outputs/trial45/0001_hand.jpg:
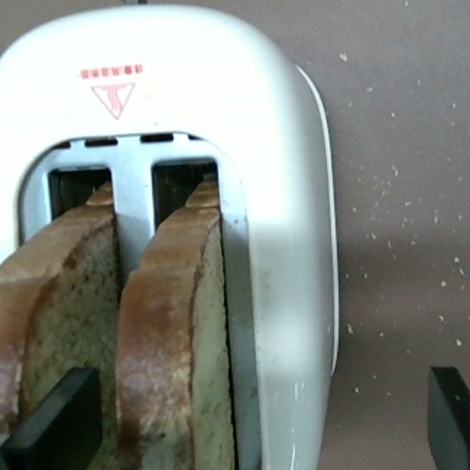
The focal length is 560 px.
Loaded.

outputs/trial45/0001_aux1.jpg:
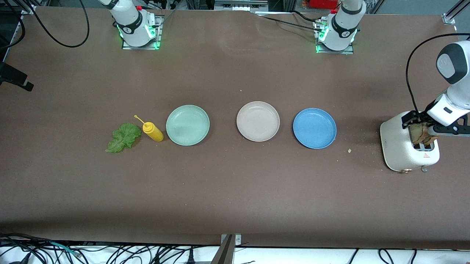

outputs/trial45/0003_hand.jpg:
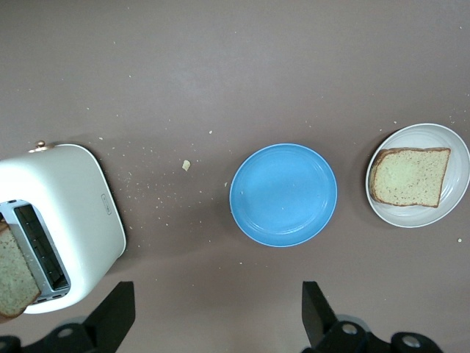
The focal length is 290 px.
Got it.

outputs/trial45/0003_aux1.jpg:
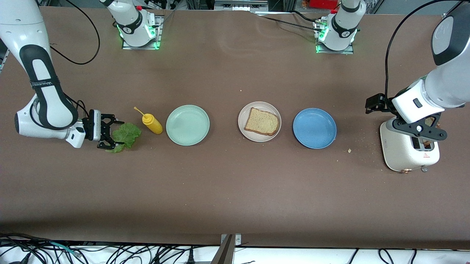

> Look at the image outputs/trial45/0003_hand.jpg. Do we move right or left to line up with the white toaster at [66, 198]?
Left, I think.
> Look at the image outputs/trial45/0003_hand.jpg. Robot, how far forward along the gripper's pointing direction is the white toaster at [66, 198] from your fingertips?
Around 0.229 m to go.
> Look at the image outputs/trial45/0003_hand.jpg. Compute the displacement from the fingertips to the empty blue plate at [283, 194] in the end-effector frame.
Move the gripper 0.098 m to the right, 0.001 m up and 0.377 m forward.
